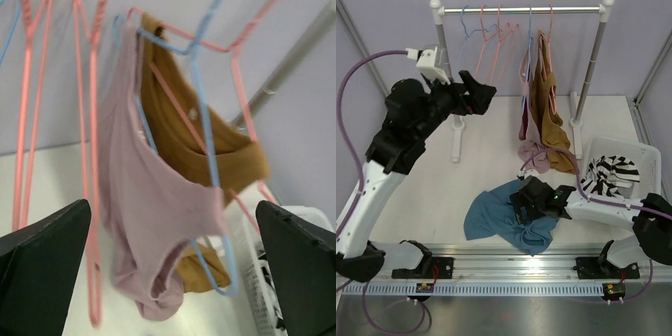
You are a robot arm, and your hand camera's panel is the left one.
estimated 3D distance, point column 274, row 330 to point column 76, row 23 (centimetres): 61.4
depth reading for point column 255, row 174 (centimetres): 30.6
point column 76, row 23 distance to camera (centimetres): 41.6
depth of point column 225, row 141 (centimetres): 34.8
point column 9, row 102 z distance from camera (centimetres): 49.5
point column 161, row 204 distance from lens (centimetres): 32.9
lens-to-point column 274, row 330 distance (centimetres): 50.9
